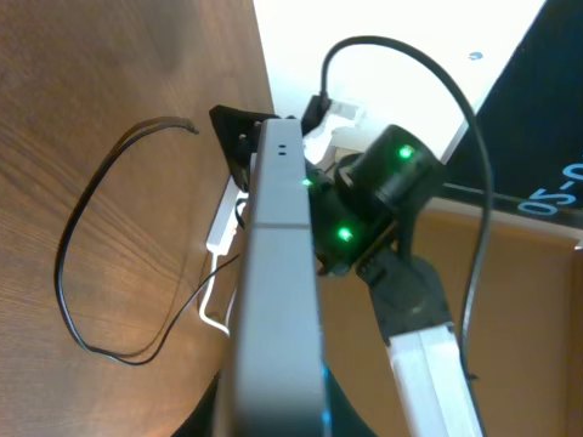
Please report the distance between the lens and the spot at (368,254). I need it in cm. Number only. 34.7
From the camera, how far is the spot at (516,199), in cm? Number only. 97.7
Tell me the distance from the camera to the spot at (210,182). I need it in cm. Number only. 59.4
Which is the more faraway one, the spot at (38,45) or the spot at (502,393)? spot at (502,393)
